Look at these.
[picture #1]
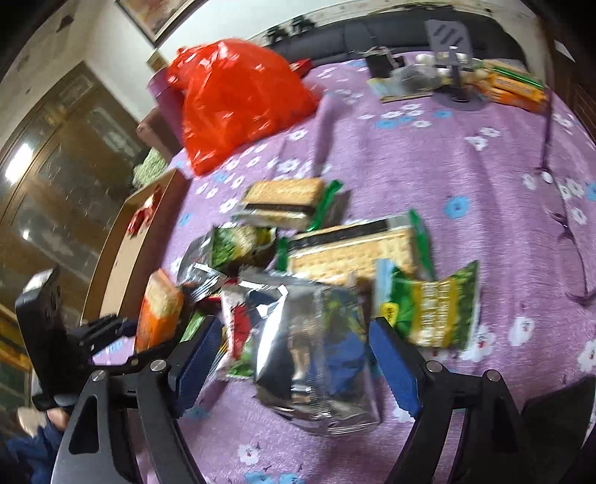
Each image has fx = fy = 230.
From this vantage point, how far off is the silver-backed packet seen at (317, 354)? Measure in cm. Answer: The scene depth at the silver-backed packet seen at (317, 354) is 10.1 cm.
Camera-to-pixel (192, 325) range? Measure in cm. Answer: Relative to the camera, pixel (192, 325) sits at a depth of 17.3 cm.
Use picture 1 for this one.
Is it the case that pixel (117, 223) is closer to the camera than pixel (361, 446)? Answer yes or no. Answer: no
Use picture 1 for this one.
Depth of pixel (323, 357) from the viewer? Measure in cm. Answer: The z-distance from the camera to pixel (323, 357) is 10.0 cm.
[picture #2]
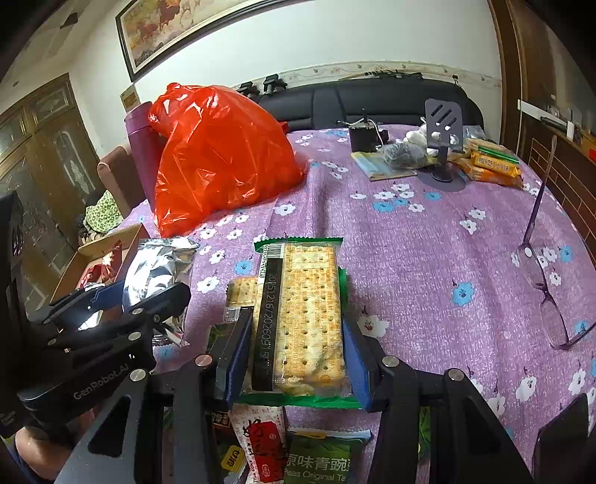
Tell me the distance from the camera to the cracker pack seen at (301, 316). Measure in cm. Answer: The camera sees the cracker pack seen at (301, 316) at a depth of 11.1 cm.
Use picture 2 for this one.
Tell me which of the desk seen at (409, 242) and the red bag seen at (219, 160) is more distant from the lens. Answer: Depth comparison of the desk seen at (409, 242) and the red bag seen at (219, 160): the farther is the red bag.
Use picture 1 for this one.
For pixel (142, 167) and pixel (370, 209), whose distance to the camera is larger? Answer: Of pixel (142, 167) and pixel (370, 209), the one with the larger depth is pixel (142, 167).
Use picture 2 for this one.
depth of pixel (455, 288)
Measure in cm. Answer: Measured from the camera, pixel (455, 288) is 16.3 cm away.
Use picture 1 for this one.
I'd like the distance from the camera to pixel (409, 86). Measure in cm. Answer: The distance between the lens and pixel (409, 86) is 23.3 cm.
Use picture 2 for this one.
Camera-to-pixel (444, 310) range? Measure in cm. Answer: The z-distance from the camera to pixel (444, 310) is 15.4 cm.
